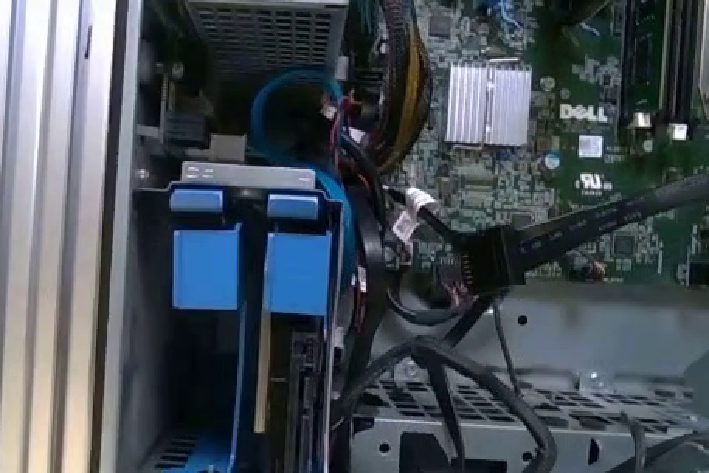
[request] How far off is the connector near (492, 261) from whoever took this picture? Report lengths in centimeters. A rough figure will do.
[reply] about 14 cm
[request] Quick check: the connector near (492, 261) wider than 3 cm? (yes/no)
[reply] no
